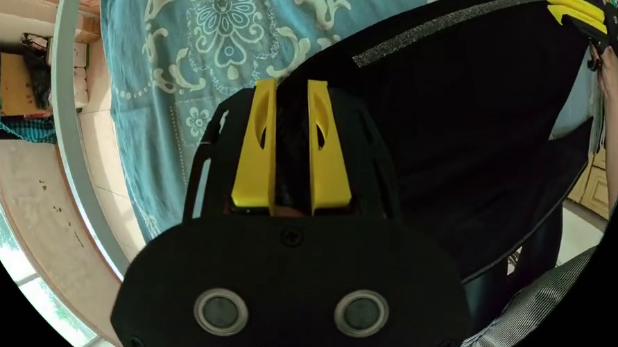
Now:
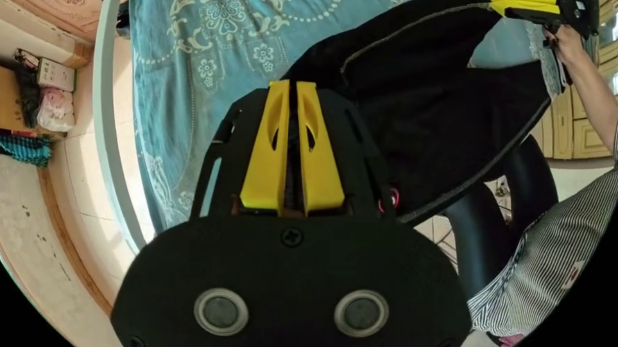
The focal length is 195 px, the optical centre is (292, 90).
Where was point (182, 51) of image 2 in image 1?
[161, 90]
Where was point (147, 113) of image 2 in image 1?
[131, 164]
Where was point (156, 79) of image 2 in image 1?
[134, 123]
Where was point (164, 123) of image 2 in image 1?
[151, 183]
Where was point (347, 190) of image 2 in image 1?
on the gripper
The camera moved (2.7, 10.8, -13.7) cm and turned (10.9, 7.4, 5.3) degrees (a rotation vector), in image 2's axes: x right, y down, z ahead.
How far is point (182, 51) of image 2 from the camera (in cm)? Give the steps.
Match in image 1: (161, 90)
Lens distortion: too large to triangulate
Estimated depth ≈ 29.1 cm
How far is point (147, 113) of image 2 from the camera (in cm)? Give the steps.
Match in image 1: (131, 164)
Lens distortion: too large to triangulate
Estimated depth ≈ 27.6 cm
